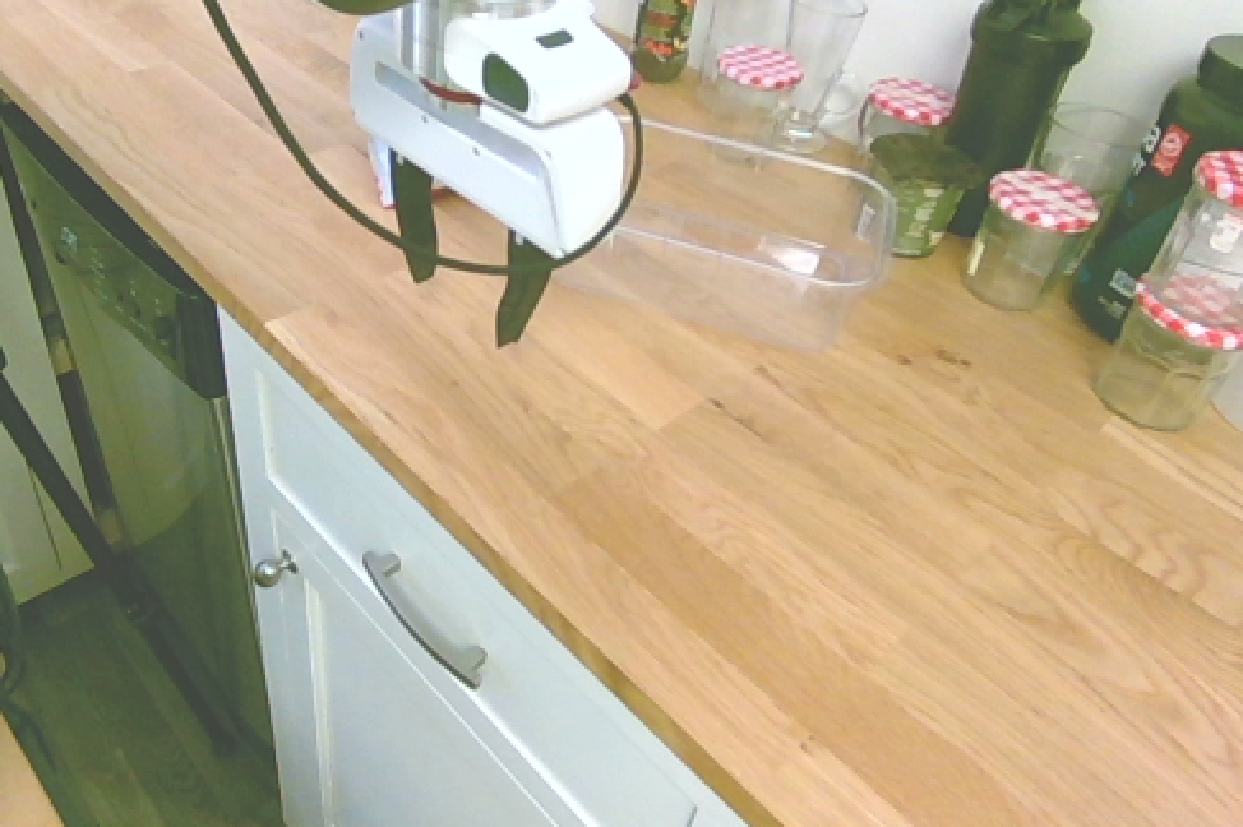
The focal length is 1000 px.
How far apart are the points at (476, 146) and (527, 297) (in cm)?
9.8
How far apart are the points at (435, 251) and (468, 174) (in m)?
0.109
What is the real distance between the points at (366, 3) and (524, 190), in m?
0.146
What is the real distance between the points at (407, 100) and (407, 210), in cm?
8.2
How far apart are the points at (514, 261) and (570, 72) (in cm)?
12.8
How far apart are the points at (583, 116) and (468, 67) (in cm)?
6.2
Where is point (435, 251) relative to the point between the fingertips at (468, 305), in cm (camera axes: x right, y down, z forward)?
-2.3, -3.6, 1.3
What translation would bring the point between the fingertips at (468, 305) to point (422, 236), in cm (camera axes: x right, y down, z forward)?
-2.9, -4.5, -0.3
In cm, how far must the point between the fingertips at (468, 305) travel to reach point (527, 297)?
6.6
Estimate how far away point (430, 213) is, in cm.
64.2
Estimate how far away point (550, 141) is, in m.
0.494
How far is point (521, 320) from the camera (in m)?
0.613
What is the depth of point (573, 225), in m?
0.516
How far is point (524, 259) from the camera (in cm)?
56.9
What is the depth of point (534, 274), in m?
0.586
